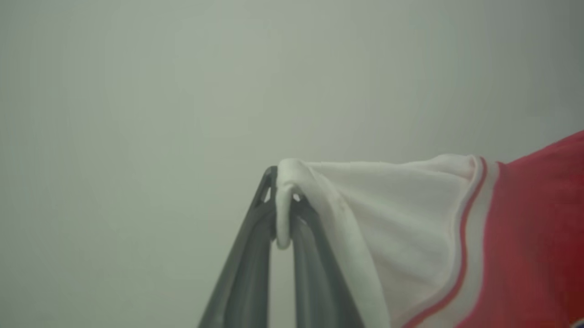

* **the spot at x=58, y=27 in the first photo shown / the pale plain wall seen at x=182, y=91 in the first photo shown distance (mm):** 294
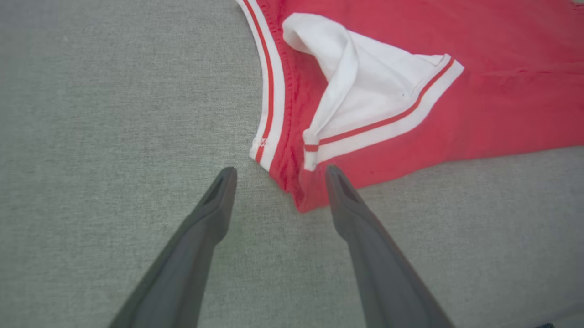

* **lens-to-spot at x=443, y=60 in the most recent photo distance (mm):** 164
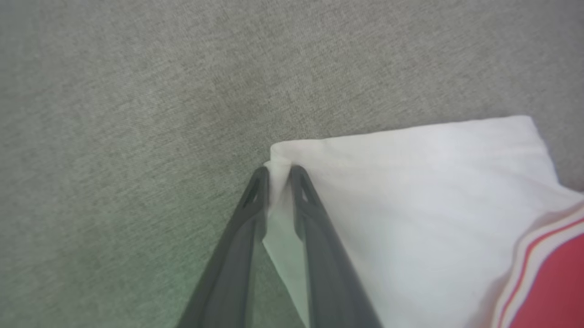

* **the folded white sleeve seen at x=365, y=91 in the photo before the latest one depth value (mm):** 145
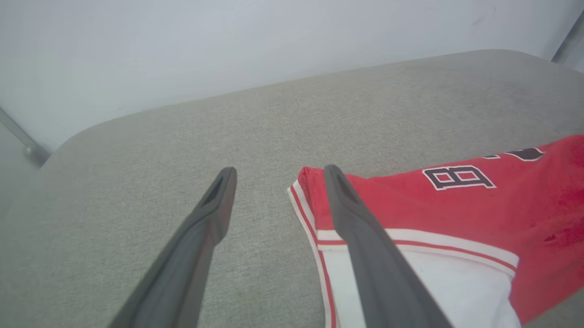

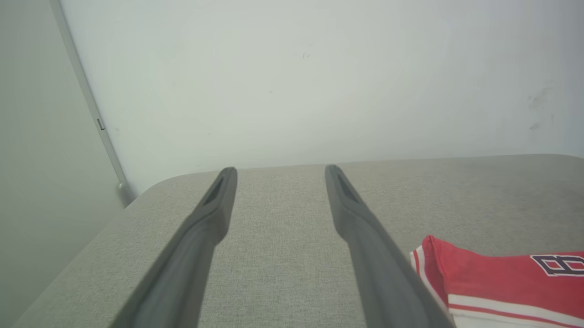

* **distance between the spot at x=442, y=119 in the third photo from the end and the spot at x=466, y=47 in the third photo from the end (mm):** 33
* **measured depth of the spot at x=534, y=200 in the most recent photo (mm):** 350
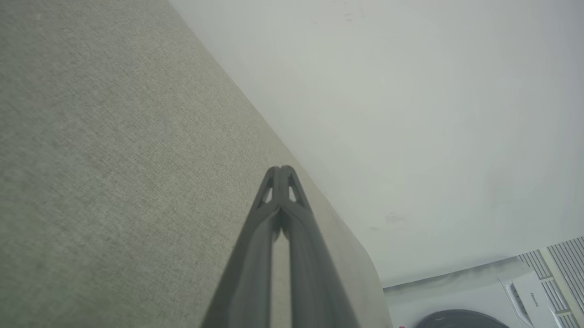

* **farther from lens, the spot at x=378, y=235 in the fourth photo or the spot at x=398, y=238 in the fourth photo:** spot at x=398, y=238 in the fourth photo
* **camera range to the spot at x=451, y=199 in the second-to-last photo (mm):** 369
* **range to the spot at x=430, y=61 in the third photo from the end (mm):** 486
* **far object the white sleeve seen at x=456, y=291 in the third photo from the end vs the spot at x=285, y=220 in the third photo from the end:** spot at x=285, y=220 in the third photo from the end
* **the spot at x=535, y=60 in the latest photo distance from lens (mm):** 546
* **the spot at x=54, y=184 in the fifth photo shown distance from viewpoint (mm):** 550
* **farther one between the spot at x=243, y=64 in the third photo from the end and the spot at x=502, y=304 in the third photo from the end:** spot at x=243, y=64 in the third photo from the end
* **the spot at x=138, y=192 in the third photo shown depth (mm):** 87
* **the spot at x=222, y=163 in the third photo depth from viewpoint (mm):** 89
